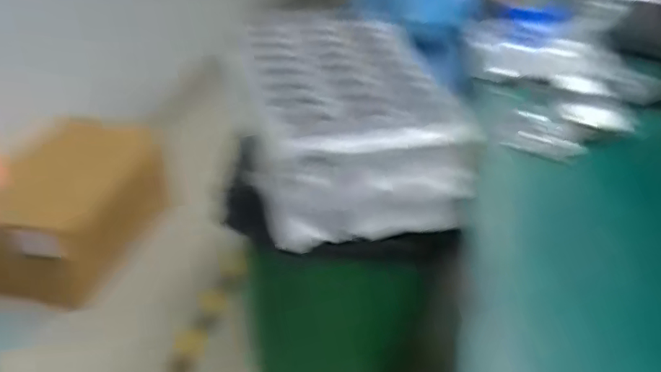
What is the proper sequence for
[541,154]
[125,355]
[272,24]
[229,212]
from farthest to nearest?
[125,355]
[272,24]
[229,212]
[541,154]

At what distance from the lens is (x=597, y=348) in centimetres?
51.0

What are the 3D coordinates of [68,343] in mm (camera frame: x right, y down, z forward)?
(-603, 363, 1290)

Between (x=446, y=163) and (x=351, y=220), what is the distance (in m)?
0.166

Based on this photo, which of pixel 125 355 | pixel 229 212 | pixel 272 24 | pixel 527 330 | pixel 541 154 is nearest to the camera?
pixel 527 330

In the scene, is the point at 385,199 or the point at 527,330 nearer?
the point at 527,330

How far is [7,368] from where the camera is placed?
3.766 ft

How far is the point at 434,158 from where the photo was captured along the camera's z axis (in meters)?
0.789

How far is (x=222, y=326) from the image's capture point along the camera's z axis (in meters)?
1.354

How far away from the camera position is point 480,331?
1.613 ft

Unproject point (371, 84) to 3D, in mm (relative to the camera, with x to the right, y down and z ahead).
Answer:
(70, -171, 936)

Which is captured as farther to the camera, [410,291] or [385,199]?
[410,291]

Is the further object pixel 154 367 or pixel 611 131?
pixel 154 367

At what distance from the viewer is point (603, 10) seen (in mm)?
1170

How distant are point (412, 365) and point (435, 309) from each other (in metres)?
0.146

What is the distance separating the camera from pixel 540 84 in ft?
3.236

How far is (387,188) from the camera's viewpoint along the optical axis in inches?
32.02

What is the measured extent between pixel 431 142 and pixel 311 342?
679 millimetres

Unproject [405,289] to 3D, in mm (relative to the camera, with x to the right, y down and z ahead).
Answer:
(165, 227, 1197)

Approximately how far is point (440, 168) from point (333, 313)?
57.1cm

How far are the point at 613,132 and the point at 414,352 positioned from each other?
26.21 inches

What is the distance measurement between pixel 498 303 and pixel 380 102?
44.5 cm

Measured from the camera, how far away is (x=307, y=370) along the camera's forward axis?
1.285 metres
